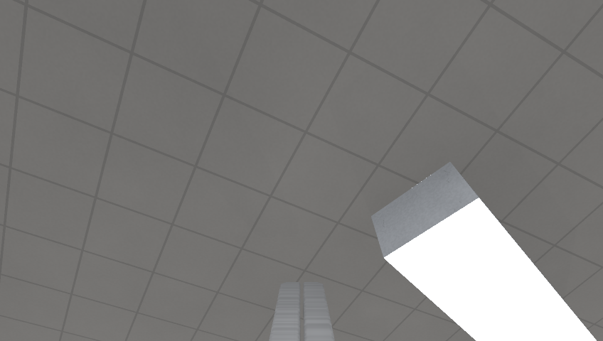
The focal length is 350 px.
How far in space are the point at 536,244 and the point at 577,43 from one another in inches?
2.78

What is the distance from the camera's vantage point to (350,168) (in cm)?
10.9

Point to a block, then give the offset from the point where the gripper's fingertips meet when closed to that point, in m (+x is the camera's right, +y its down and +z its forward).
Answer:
(471,264), offset (0.050, -0.013, -0.019)

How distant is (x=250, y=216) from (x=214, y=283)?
36 mm

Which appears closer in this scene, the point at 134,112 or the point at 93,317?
the point at 134,112

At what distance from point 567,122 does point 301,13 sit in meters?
0.084

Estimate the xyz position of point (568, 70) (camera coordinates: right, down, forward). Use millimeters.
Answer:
(72, -27, 94)

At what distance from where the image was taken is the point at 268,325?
5.77 inches

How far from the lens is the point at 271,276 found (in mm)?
132

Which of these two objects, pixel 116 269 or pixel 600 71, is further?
pixel 116 269

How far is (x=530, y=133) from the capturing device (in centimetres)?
10.4

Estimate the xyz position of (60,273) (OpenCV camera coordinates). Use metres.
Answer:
(-0.090, 0.039, 0.130)

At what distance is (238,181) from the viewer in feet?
0.363

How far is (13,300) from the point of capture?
0.448 ft

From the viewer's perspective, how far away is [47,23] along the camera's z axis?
87 millimetres

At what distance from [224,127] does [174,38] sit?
0.026 m

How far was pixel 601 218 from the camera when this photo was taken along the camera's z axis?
120 millimetres

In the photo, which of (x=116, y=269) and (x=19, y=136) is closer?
(x=19, y=136)
